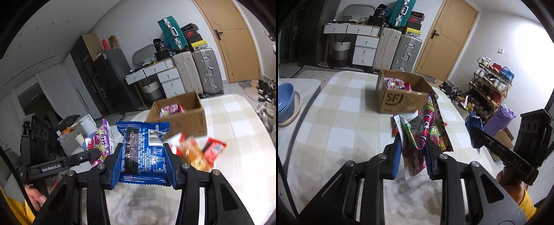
### Please compare the blue snack packet at (143,152) and the spot at pixel (57,121) and say which is nearer to the camera.
blue snack packet at (143,152)

### Work out how far the spot at pixel (173,88) is from the camera's viewpoint. Answer in meters. Digits only.
2.12

### Tell me how far into the scene the spot at pixel (145,31) sits, measured from the camera. Answer in meters. Digits only.
1.89

### Are the camera and the spot at pixel (117,99) more than 6 m apart?
nope

### What is the range offset of the spot at pixel (77,45) behind the spot at pixel (144,175) (meters)? Digits only.
2.05

### Tell me the distance between the camera and the spot at pixel (162,37). Answer in meters. Digits only.
1.84

### Measure the straight-line distance from the spot at pixel (144,175) to the spot at pixel (162,37). Answer in meters. Digits only.
2.64

